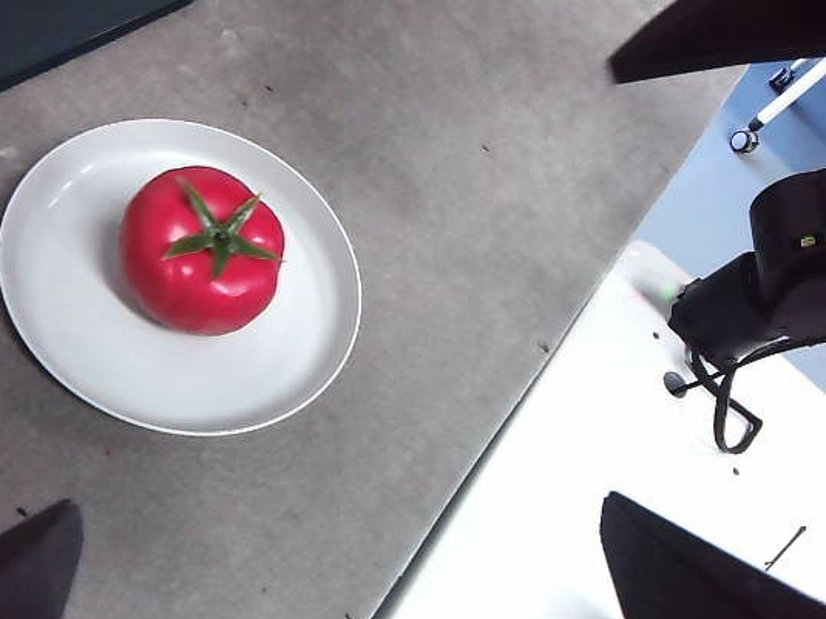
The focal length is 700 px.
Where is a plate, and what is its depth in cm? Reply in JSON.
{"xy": [158, 377], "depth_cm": 35.0}
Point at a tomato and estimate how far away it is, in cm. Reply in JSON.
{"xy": [199, 241], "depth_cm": 32.8}
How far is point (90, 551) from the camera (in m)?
0.31
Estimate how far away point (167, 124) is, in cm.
39.6
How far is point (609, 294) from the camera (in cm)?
51.1
